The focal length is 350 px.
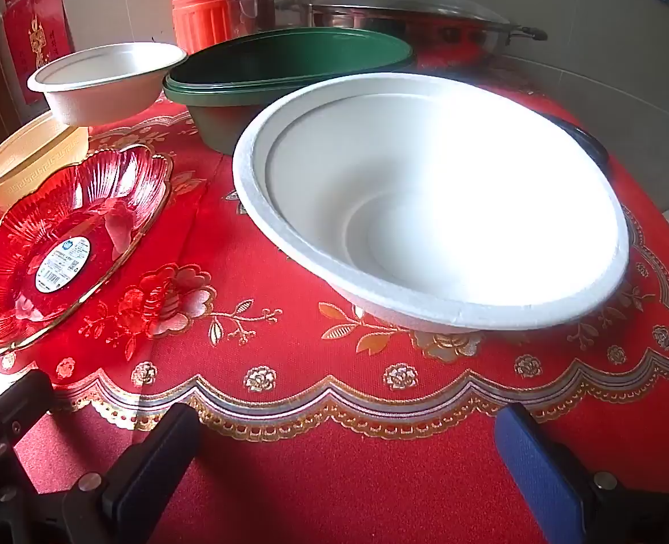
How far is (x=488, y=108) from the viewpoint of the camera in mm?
149

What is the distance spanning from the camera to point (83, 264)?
161 mm

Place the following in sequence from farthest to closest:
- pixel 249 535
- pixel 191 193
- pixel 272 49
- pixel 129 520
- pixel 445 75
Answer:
pixel 445 75, pixel 272 49, pixel 191 193, pixel 249 535, pixel 129 520

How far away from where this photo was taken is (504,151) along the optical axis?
5.81 inches

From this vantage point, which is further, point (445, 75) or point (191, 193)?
point (445, 75)

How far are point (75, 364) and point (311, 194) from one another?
5.18 inches

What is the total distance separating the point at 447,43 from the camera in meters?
0.288

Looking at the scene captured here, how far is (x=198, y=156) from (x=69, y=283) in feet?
0.408

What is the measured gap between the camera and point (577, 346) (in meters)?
0.122

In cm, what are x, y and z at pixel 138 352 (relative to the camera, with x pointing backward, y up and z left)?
(-12.8, -3.2, 8.3)

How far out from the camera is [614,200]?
0.341 feet

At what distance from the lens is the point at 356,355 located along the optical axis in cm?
12.6

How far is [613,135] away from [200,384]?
878 millimetres

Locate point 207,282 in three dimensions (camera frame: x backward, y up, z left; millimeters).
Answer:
(-152, -4, 57)

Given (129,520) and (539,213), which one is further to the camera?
(539,213)

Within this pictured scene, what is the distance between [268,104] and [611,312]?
199 mm

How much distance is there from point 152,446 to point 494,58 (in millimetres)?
446

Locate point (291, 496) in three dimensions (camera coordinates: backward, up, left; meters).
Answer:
(-0.093, -0.070, 0.014)

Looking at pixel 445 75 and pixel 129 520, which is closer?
pixel 129 520

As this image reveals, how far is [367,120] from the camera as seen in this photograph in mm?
162

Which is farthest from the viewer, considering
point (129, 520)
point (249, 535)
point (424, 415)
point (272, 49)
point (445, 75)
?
point (445, 75)

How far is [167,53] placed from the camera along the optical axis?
0.232 meters

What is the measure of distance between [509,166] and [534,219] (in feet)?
0.094
